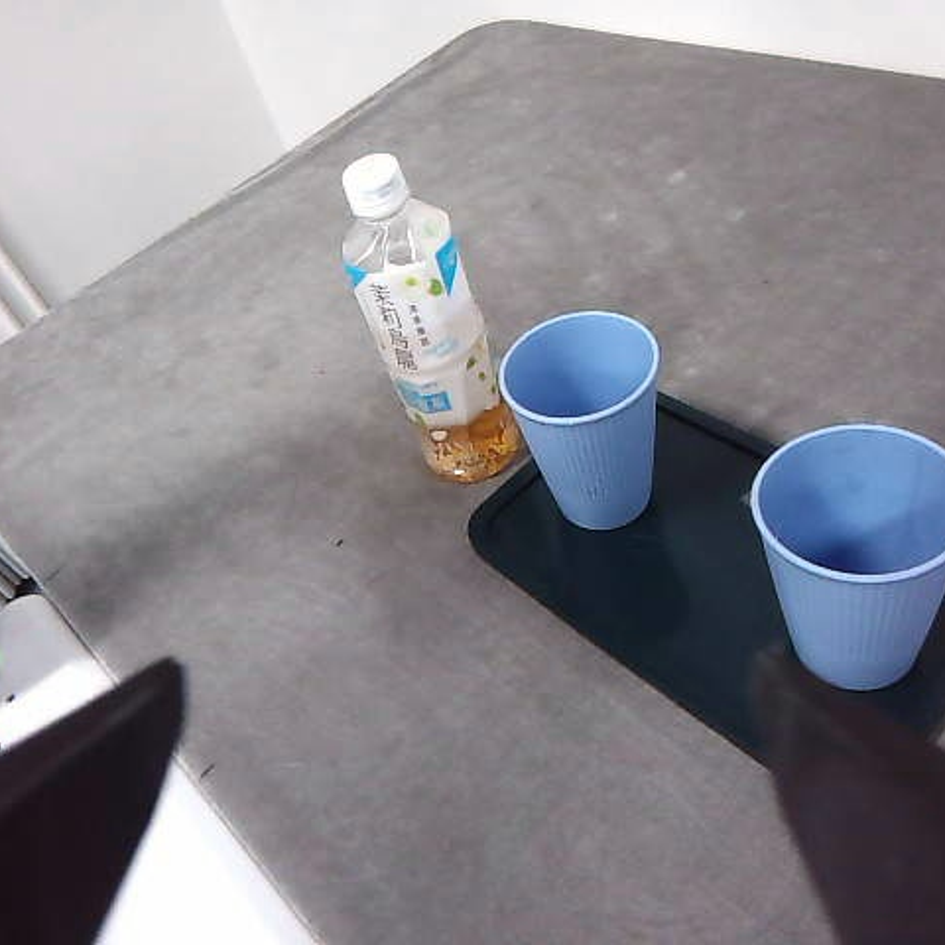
**Measured only along the gripper's pointing direction, how far away from the fingertips is the jasmine bottle located at (424, 333) in centimeters?**
around 37.0 cm

**For the next grasp on the jasmine bottle located at (424, 333), shift left or shift right?**
left

